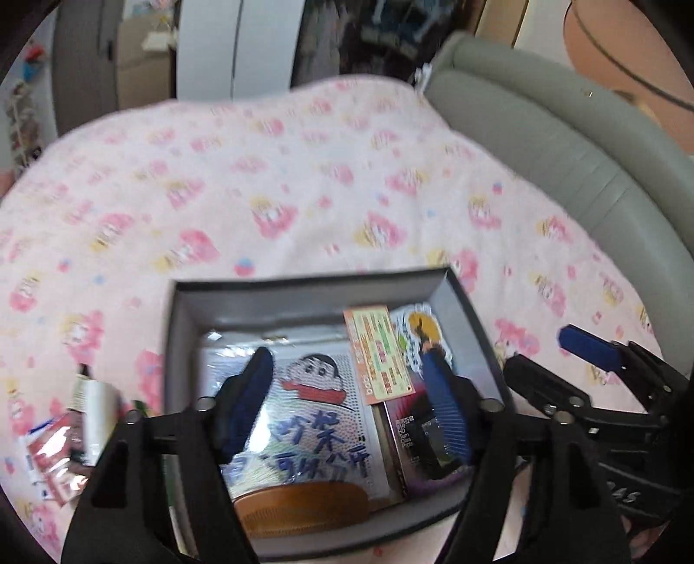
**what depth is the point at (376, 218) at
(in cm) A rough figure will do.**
approx. 49 cm

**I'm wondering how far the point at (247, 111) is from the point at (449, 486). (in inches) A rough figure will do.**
approx. 40 in

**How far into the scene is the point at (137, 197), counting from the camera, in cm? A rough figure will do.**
approx. 39 cm

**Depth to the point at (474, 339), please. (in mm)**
approx. 256 mm

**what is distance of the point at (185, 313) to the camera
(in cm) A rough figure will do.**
approx. 23 cm

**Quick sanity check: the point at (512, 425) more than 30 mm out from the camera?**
yep

